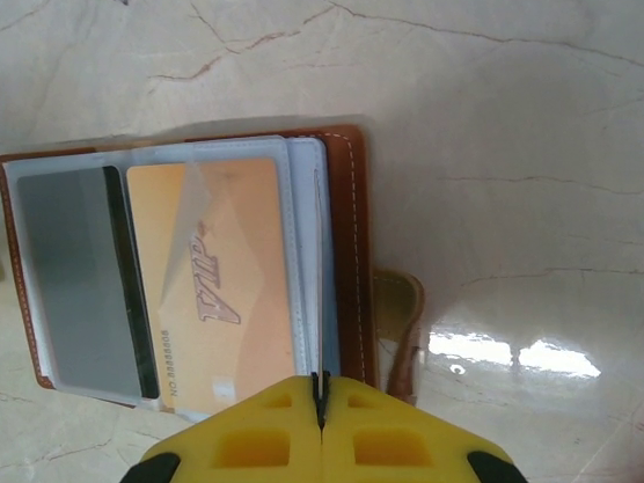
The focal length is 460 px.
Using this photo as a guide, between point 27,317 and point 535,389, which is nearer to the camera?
point 535,389

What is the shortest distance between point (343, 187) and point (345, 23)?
44 millimetres

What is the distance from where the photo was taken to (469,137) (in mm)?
115

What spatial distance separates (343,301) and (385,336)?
0.017 meters

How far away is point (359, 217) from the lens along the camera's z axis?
12.7cm

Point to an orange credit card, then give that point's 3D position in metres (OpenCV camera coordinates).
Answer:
(221, 288), at (-0.031, 0.015, 0.141)

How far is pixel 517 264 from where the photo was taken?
117 mm

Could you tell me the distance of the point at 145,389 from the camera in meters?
0.167

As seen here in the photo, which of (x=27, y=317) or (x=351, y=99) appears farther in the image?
(x=27, y=317)

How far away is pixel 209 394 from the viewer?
15.4 centimetres

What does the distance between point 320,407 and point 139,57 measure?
5.15 inches

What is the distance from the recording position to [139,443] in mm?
194

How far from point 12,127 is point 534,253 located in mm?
200

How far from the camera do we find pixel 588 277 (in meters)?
0.111

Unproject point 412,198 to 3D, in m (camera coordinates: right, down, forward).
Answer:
(0.025, -0.012, 0.124)

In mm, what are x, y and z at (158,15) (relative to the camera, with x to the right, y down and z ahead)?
(-53, -73, 143)

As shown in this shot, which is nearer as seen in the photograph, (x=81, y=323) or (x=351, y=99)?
(x=351, y=99)

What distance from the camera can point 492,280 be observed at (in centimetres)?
12.1
